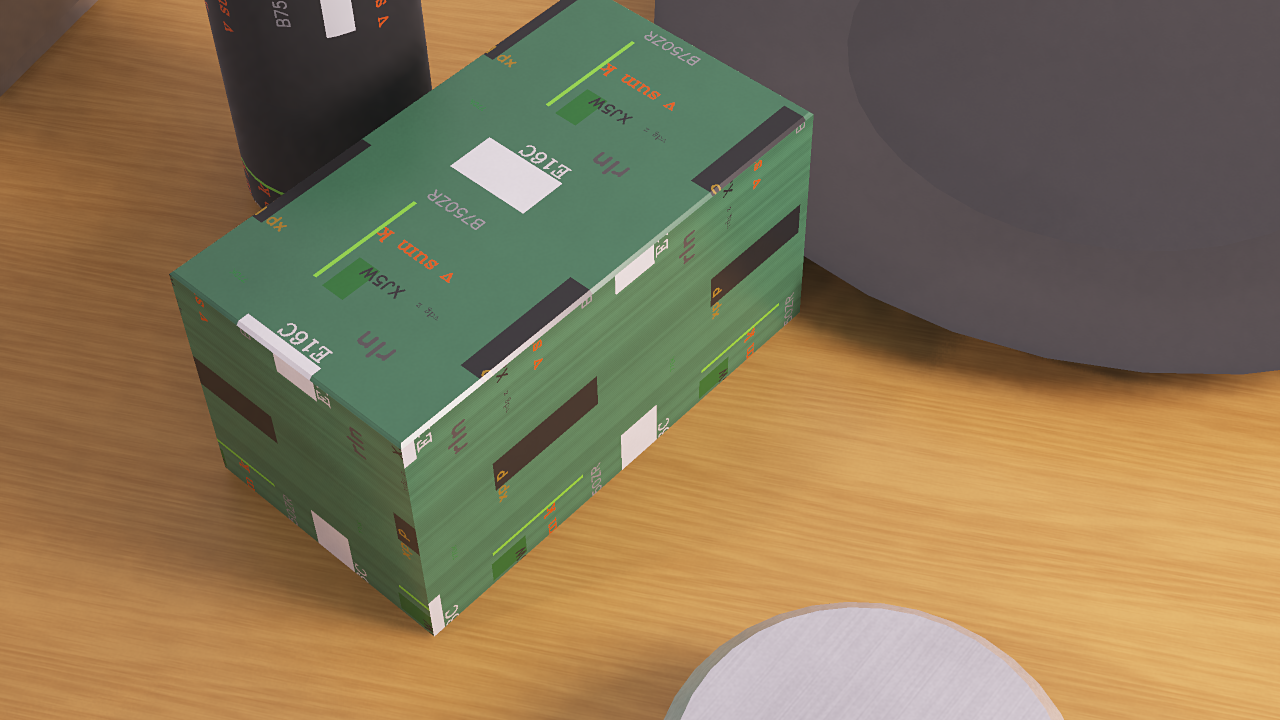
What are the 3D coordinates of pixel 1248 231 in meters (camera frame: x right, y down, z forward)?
(0.160, -0.034, 0.511)

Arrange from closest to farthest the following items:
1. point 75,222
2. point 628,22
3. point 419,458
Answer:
point 419,458
point 628,22
point 75,222

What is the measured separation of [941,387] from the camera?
483 mm

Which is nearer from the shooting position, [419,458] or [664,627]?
[419,458]

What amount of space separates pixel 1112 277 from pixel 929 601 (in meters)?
0.107

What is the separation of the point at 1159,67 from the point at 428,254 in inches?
9.59

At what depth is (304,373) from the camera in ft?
1.305

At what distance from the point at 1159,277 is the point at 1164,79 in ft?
0.269

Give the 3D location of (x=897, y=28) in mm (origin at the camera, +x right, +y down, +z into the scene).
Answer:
(75, -97, 566)

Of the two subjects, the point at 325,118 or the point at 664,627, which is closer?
the point at 664,627

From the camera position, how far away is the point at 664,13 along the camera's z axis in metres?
0.547

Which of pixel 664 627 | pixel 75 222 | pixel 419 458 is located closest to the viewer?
pixel 419 458

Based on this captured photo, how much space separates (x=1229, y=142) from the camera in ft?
1.748

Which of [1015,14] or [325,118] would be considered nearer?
[325,118]

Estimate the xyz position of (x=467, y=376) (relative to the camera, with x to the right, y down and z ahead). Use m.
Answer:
(-0.035, 0.003, 0.396)

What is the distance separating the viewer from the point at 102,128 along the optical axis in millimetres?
549

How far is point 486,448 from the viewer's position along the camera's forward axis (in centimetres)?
41.1

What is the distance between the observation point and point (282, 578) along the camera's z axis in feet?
1.472

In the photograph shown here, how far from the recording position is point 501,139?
442 mm

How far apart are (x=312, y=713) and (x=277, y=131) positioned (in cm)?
15.1

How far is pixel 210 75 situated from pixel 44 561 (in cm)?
17.1

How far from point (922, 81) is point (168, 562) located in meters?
0.249

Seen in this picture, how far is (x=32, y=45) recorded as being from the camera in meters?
0.561
